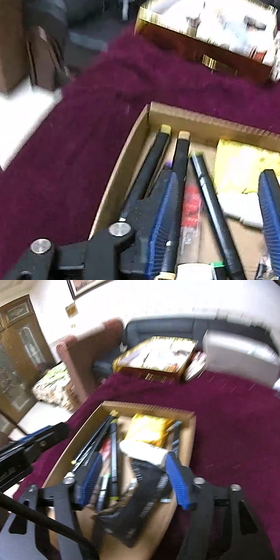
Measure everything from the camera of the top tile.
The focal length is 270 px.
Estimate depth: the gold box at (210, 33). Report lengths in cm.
Roughly 40.6 cm.

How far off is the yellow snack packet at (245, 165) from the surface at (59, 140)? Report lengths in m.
roughly 0.189 m

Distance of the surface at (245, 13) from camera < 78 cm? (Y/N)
Y

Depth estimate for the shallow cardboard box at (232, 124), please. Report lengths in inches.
The camera is 10.5 in from the shallow cardboard box at (232, 124).

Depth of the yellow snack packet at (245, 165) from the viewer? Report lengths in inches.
The camera is 9.6 in from the yellow snack packet at (245, 165).

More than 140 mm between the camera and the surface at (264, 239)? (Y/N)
Y

